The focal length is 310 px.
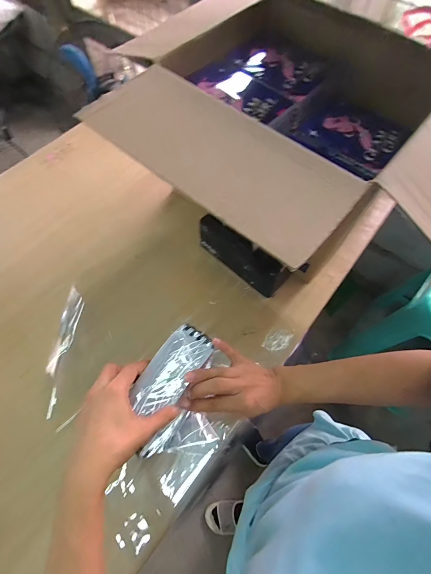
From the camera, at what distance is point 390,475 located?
0.215m

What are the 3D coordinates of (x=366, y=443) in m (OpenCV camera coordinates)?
(0.194, 0.202, 0.393)

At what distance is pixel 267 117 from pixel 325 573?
61.6 cm

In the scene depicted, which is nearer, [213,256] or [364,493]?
[364,493]

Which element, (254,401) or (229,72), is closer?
(254,401)

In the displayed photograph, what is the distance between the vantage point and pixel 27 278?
712 millimetres

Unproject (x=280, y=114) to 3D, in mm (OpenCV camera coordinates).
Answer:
(121, -322, 571)

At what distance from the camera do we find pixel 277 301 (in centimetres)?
66.9

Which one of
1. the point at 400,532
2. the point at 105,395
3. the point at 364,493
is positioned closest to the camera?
the point at 400,532

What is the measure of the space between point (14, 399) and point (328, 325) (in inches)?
58.79

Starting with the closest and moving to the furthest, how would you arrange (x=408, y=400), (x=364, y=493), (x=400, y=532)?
(x=400, y=532)
(x=364, y=493)
(x=408, y=400)

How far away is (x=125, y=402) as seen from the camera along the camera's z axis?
1.038 ft

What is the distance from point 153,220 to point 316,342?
1272 millimetres

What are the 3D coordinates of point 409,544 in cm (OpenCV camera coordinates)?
(11.1, 14.8, 17.6)

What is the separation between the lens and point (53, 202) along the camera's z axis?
32.29 inches

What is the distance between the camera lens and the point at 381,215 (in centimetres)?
74.6

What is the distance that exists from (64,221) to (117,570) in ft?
2.374

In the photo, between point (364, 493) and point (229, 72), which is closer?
point (364, 493)

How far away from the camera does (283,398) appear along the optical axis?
42.0 cm

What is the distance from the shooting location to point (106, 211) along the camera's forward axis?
75.9 cm

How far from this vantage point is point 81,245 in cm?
74.2

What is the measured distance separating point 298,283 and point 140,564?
1.919ft

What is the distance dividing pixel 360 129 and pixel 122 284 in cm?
60.3
